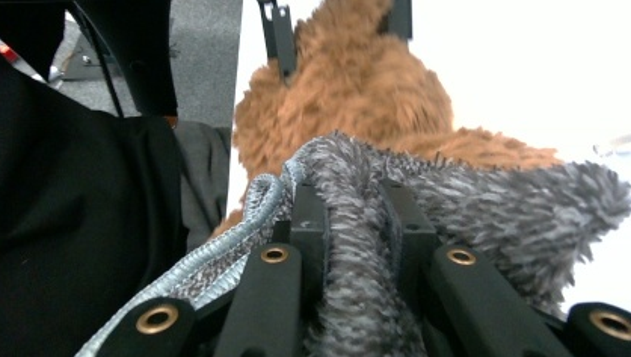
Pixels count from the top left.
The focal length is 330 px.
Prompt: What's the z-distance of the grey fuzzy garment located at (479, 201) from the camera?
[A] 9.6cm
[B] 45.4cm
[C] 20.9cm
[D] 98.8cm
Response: A

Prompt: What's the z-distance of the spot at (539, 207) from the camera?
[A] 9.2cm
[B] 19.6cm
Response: A

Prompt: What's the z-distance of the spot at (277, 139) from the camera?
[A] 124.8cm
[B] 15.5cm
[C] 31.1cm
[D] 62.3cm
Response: B

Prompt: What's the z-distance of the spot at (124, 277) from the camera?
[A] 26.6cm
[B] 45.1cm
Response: A

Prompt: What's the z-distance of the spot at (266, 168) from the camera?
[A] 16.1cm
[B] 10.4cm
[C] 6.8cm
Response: A

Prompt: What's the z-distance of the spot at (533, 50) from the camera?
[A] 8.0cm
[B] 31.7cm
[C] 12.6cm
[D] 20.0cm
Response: B

